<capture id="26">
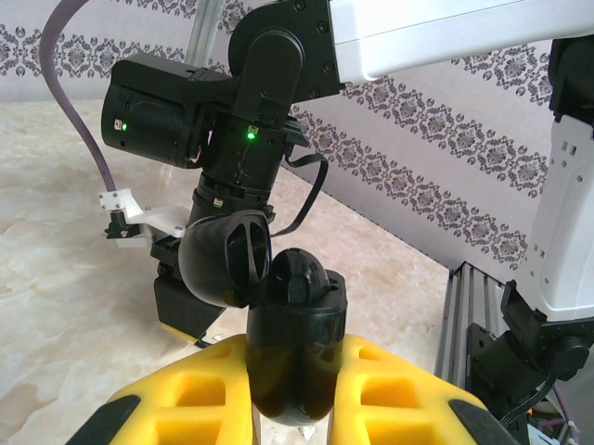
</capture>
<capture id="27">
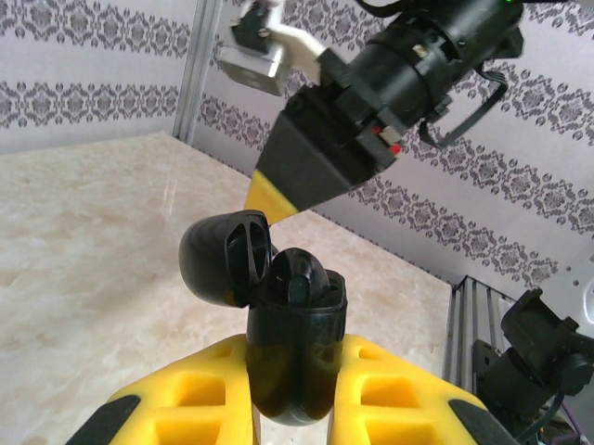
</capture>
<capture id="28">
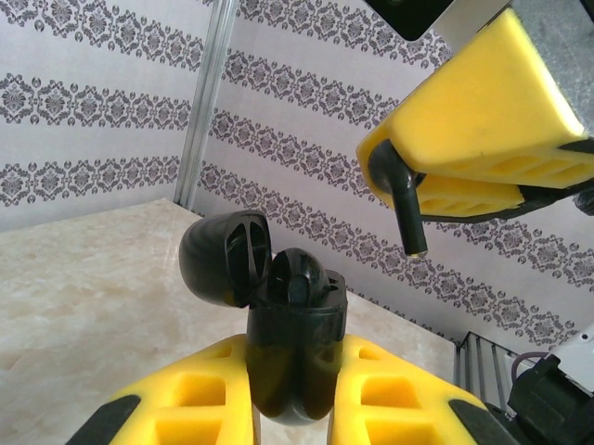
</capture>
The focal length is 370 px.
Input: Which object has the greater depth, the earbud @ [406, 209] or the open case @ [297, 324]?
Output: earbud
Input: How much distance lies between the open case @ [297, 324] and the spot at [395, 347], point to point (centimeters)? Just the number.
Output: 59.2
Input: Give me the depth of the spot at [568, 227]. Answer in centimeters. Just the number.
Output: 62.1
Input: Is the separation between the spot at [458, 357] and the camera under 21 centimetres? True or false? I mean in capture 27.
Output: False.
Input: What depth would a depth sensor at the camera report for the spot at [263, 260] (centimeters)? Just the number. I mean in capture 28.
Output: 9.1
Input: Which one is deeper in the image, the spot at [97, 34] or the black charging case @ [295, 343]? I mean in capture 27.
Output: spot at [97, 34]
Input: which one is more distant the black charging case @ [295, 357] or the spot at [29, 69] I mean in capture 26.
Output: spot at [29, 69]
